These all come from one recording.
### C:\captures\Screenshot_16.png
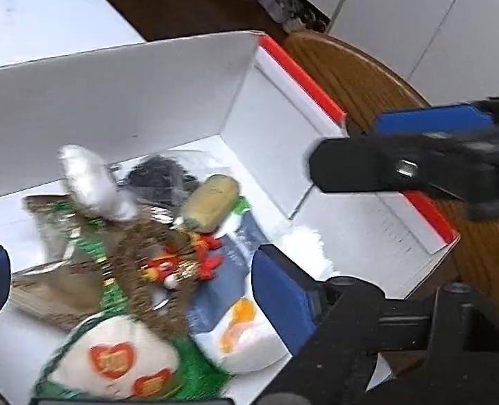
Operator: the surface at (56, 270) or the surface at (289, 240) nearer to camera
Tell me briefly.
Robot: The closer one is the surface at (56, 270).
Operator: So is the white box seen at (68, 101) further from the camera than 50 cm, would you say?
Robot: Nope
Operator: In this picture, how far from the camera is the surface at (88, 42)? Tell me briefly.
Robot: Around 47.7 cm.
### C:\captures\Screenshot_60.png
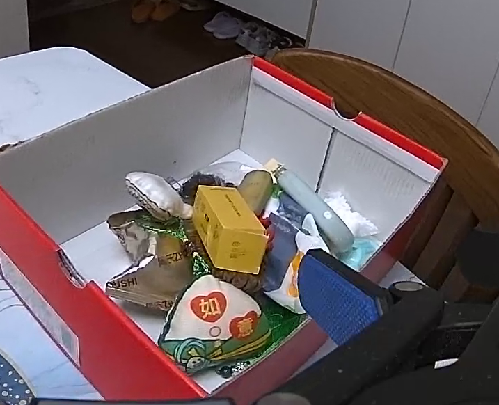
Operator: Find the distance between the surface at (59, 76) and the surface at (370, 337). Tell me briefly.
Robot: Just about 60.7 cm.
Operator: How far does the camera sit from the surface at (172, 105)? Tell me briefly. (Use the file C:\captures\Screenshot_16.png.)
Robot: 38.1 cm.
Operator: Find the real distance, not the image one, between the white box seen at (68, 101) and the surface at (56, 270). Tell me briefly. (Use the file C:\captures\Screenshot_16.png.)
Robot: They're about 10.6 cm apart.
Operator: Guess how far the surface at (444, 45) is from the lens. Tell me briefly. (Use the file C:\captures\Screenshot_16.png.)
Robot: I'd say 174.8 cm.
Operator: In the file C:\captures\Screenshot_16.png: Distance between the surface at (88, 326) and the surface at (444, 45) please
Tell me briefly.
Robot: About 180.6 cm apart.
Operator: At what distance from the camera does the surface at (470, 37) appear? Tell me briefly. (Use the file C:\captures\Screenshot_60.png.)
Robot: It's roughly 172.4 cm from the lens.
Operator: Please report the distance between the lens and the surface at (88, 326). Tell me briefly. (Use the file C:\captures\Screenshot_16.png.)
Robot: Around 24.6 cm.
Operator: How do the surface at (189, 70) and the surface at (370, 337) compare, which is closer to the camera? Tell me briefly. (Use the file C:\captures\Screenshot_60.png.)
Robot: The surface at (370, 337) sits closer.
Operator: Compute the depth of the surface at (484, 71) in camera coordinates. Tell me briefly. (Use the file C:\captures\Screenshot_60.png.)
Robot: 174.1 cm, roughly.
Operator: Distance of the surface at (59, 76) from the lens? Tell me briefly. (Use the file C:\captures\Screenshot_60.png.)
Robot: Roughly 60.7 cm.
